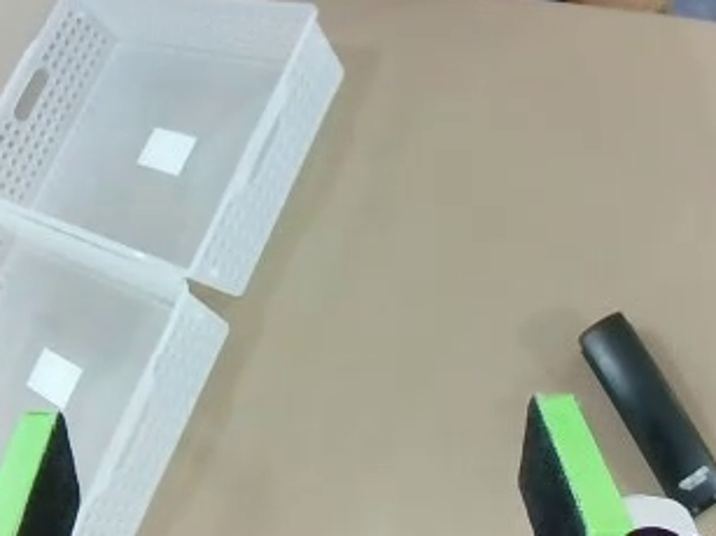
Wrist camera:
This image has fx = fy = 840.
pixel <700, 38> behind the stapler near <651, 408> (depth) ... 9.3 centimeters
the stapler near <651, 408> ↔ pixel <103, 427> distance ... 39.0 centimeters
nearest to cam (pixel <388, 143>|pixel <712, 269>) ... Pixel <712, 269>
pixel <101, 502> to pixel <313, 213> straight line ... 24.8 centimeters
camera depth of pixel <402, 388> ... 52.8 centimeters
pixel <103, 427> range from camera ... 60.8 centimeters
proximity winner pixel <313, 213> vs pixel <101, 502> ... Pixel <101, 502>
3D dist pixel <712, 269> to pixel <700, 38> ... 16.2 centimeters
